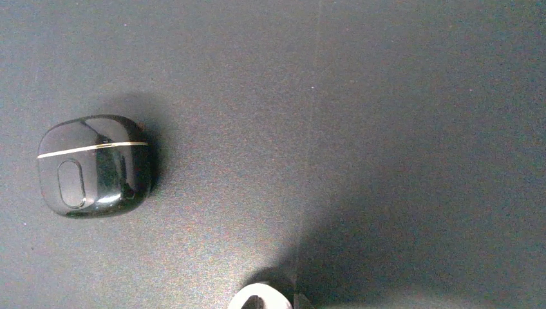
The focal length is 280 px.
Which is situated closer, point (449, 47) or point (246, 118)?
point (449, 47)

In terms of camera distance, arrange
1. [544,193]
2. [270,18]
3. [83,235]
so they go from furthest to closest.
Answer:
[83,235], [270,18], [544,193]

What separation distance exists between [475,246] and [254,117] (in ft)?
0.297

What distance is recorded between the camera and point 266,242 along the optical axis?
0.373 ft

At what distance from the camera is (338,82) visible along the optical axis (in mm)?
104

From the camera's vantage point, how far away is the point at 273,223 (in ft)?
0.370

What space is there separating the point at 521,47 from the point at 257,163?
96 mm

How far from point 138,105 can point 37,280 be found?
11.8 cm

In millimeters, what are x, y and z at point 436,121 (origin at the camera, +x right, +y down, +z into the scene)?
(57, -11, 95)

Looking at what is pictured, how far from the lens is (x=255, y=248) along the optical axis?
4.53 inches

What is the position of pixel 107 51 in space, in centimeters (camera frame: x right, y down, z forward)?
(-8.1, -5.1, 13.7)

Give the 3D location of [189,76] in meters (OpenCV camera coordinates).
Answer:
(-0.036, -0.035, 0.123)

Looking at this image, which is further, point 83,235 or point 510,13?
point 83,235

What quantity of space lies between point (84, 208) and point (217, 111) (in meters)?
0.070

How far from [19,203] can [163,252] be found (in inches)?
3.94

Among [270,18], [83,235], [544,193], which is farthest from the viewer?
[83,235]

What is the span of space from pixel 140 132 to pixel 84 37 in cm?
6.6

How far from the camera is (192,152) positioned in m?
0.123

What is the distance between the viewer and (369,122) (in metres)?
0.101

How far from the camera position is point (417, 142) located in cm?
9.6

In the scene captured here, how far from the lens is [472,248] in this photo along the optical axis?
0.092 meters

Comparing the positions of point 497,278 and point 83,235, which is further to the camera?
point 83,235

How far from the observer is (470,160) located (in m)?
0.092
